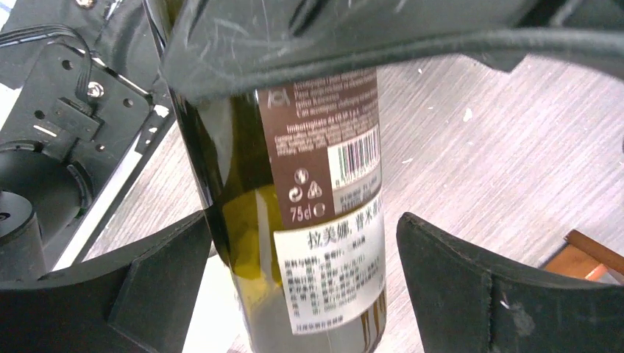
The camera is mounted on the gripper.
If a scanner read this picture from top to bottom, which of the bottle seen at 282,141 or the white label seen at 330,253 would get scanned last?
the white label
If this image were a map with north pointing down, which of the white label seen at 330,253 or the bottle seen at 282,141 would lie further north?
the white label
